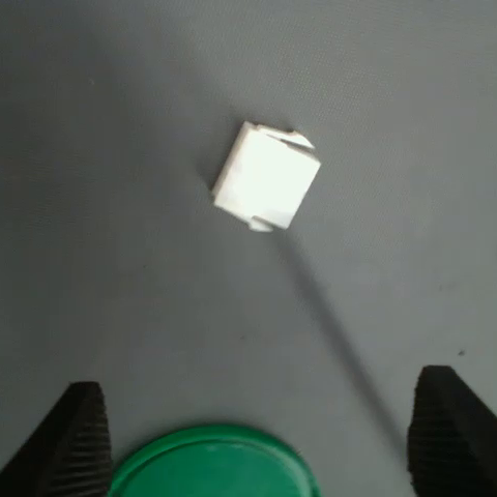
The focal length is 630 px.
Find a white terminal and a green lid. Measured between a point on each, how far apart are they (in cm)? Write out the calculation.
White terminal: pixel (270, 170), depth ~ 18.0 cm
Green lid: pixel (205, 461), depth ~ 22.8 cm
Offset in the image plane ~ 10.1 cm
Depth offset = 22.8 - 18.0 = 4.8 cm
Total distance = sqrt(offset in the image plane**2 + depth offset**2) = sqrt(10.1**2 + 4.8**2) = 11.2 cm
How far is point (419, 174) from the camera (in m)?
0.196
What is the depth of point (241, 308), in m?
0.208
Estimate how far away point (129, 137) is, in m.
0.183
